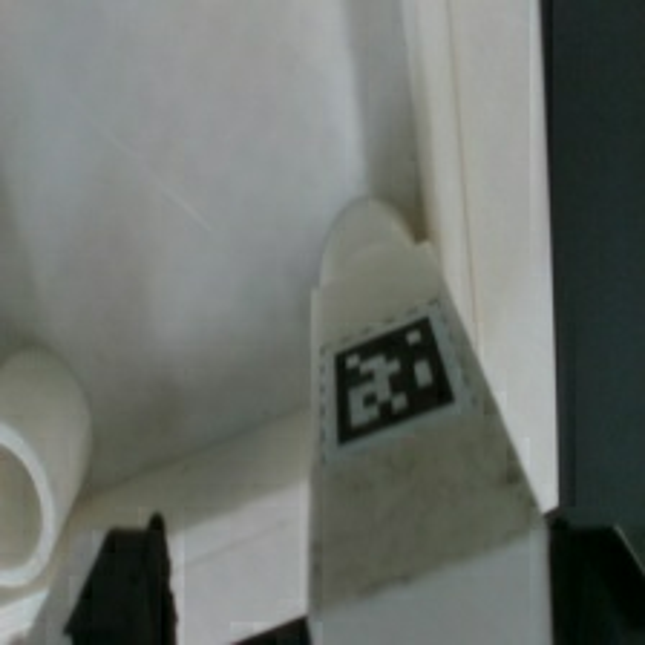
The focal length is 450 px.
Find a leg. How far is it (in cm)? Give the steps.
Position in the image: (390, 404)
Edges: (315, 423), (502, 423)
Size in pixels = 502 - 315 = 187 px
True size: about 3.3 cm
Distance = focal length * true size / size in pixels = 450 * 3.3 / 187 = 7.9 cm
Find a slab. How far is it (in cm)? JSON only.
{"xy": [174, 203], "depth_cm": 14.2}
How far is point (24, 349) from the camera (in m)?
0.15
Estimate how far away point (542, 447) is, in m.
0.13
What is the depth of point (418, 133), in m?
0.13
